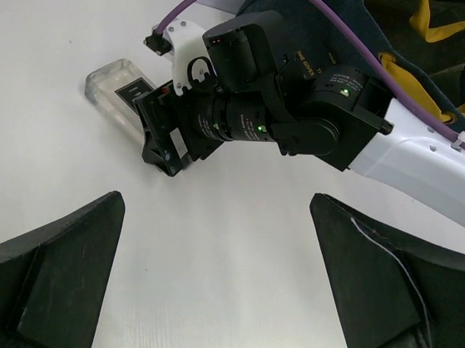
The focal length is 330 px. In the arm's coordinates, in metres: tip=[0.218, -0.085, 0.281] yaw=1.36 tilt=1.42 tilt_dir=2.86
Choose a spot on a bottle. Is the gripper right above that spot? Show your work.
Bottle: pixel (119, 93)
Where the gripper would land: (125, 291)
Offset right in the picture ≈ -0.052 m
Offset up in the picture ≈ 0.236 m
Picture right, in the arm's axes = (cos(yaw), sin(yaw)) = (cos(1.36), sin(1.36)) = (0.209, 0.978)
Picture up, in the arm's axes = (-sin(yaw), cos(yaw)) = (-0.978, 0.209)
Move = offset right × picture right + offset up × picture up = -0.052 × (0.209, 0.978) + 0.236 × (-0.978, 0.209) = (-0.242, -0.002) m
Target = tip + move = (0.218, -0.085) + (-0.242, -0.002) = (-0.024, -0.087) m
Length of the move = √((-0.242)² + (-0.002)²) = 0.242 m
Lined up (within 0.02 m)? 0.242 ≥ 0.02, so no
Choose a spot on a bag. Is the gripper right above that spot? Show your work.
Bag: pixel (341, 49)
Where the gripper would land: (125, 291)
Offset right in the picture ≈ 0.254 m
Offset up in the picture ≈ 0.352 m
Picture right, in the arm's axes = (cos(yaw), sin(yaw)) = (cos(1.36), sin(1.36)) = (0.209, 0.978)
Picture up, in the arm's axes = (-sin(yaw), cos(yaw)) = (-0.978, 0.209)
Move = offset right × picture right + offset up × picture up = 0.254 × (0.209, 0.978) + 0.352 × (-0.978, 0.209) = (-0.291, 0.322) m
Target = tip + move = (0.218, -0.085) + (-0.291, 0.322) = (-0.073, 0.237) m
Length of the move = √((-0.291)² + 0.322²) = 0.434 m
Lined up (within 0.02 m)? 0.434 ≥ 0.02, so no
